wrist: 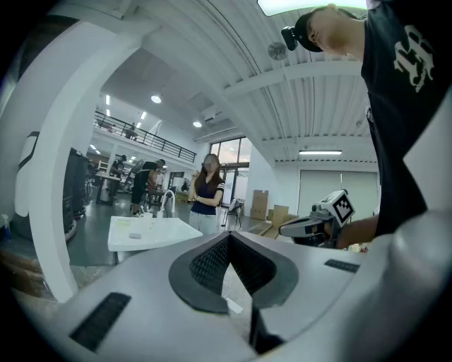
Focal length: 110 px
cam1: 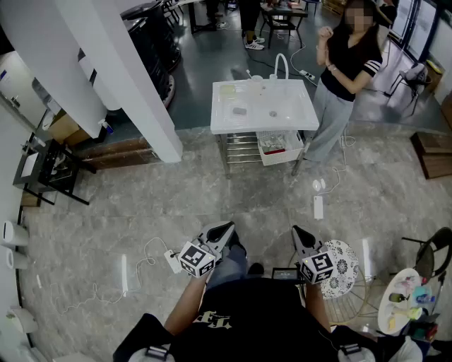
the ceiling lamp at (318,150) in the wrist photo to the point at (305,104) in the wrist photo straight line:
5.1 feet
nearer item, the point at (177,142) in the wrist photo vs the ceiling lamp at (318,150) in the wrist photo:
The ceiling lamp at (318,150) in the wrist photo
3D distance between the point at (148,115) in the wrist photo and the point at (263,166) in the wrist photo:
26.2 feet
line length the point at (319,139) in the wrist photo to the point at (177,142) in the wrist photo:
25.4 feet
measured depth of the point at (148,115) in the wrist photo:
18.5 feet
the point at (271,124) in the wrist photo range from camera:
7.5 feet
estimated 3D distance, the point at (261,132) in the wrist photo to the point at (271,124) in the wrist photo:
1.3 feet
